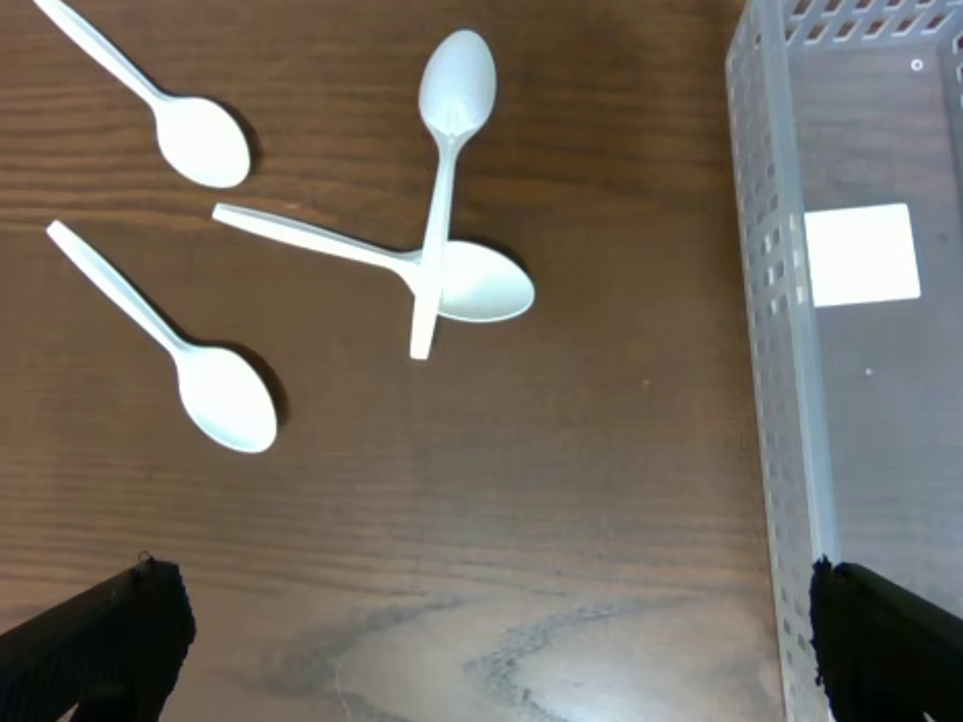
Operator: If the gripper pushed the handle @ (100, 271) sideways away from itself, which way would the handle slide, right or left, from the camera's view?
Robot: left
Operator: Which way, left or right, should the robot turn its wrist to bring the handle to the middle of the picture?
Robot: left
